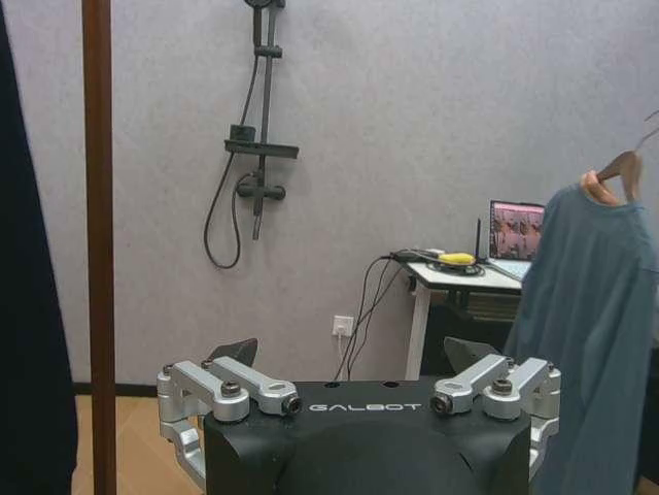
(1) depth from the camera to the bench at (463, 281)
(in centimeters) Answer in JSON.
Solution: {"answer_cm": 129.2}
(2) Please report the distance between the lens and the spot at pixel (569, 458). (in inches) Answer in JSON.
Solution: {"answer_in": 29.1}
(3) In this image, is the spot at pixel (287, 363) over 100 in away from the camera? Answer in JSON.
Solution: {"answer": false}
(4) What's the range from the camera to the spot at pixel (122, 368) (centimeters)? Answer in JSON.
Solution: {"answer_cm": 175.8}
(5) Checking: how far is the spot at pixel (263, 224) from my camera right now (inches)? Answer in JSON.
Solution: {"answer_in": 67.0}
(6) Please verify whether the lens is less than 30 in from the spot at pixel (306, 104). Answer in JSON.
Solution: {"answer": false}
